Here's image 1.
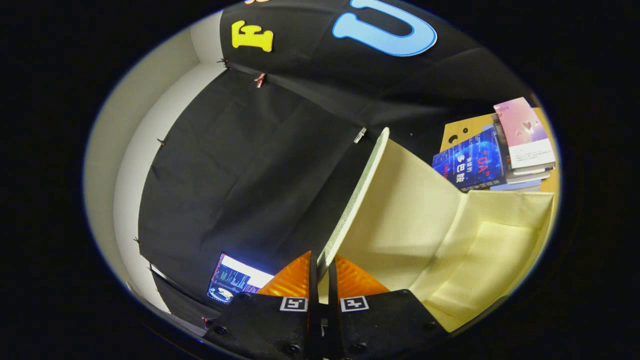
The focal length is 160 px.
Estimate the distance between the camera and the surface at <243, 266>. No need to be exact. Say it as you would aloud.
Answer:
six hundred thirty millimetres
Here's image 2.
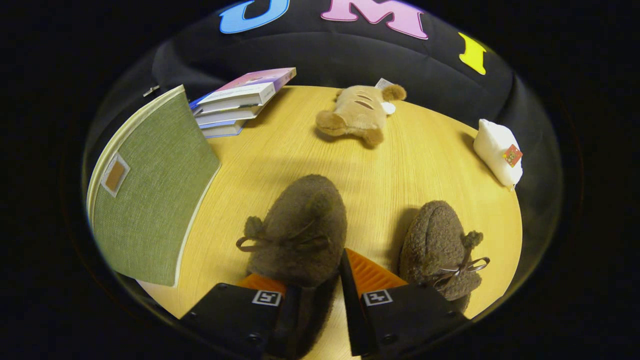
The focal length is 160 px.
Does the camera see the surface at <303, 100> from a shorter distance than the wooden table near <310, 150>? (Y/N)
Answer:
N
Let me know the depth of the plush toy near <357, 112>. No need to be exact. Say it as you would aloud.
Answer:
two hundred forty-three millimetres
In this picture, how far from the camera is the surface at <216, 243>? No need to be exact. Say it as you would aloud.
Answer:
one hundred seventy millimetres
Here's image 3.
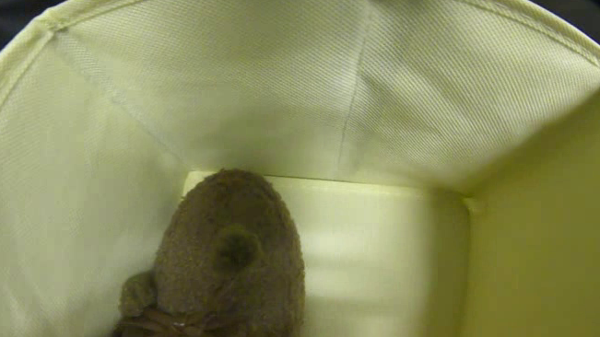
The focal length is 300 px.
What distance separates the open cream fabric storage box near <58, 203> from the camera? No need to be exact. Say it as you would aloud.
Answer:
eighty-nine millimetres
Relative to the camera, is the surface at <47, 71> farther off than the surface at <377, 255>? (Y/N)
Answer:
N
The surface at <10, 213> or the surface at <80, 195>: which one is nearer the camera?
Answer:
the surface at <10, 213>
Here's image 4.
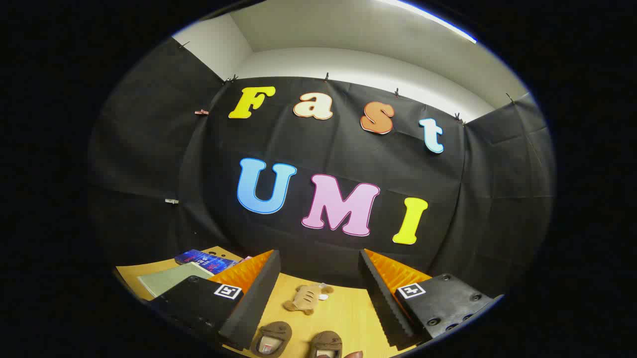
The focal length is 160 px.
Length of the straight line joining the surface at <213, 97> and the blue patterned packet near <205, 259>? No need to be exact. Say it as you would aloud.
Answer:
one thousand three hundred eighty-three millimetres
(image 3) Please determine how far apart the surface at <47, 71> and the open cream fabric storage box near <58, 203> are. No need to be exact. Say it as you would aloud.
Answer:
sixty-one millimetres
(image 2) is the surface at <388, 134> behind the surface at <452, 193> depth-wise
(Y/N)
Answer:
Y
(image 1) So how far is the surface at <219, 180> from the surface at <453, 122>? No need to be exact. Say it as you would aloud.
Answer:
one thousand one hundred ninety-one millimetres
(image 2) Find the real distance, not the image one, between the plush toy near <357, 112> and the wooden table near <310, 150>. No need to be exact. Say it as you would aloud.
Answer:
one hundred nine millimetres
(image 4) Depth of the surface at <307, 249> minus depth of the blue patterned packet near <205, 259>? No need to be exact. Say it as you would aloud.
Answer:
two hundred sixty-five millimetres
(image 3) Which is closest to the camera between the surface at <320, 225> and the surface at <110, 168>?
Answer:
the surface at <110, 168>
